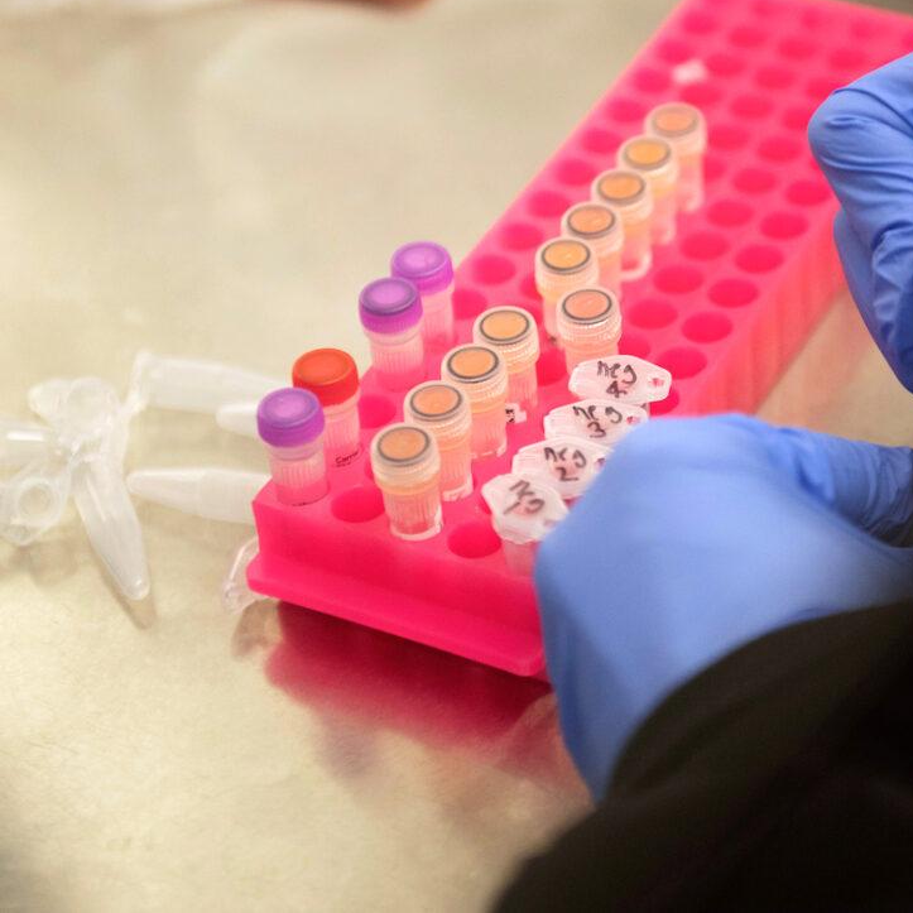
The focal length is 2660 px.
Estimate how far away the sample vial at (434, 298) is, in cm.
55.4
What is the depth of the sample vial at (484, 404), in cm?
53.1
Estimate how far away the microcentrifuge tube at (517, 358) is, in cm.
54.1
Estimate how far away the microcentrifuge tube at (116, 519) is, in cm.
53.5
